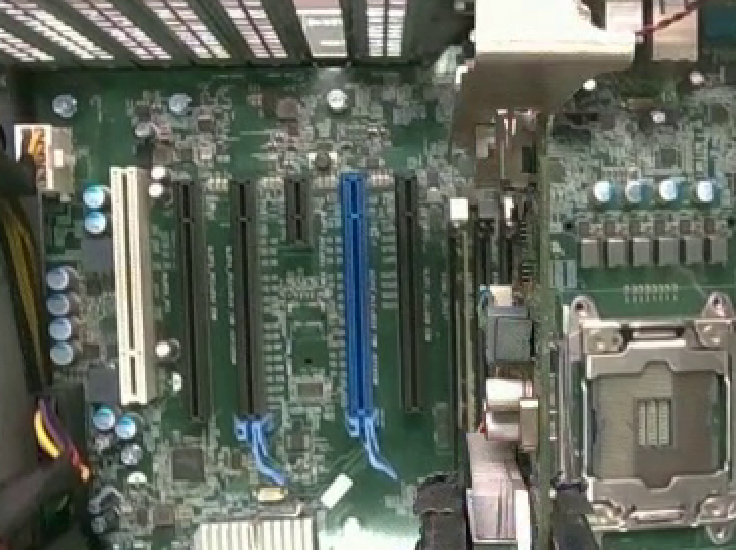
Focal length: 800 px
Which object lies further away from the lens, the motherboard at (297, 387) or pixel (148, 21)? Answer: motherboard at (297, 387)
Camera-to-pixel (386, 403) range, in m? Number only. Answer: 0.307
Quick one: depth of pixel (700, 375), in m? Number only. Answer: 0.303
Depth of pixel (577, 303) from the viewer, in m? Number only. Answer: 0.305
From where this photo was taken, how far away is pixel (202, 299), in m? Number only. Answer: 0.307
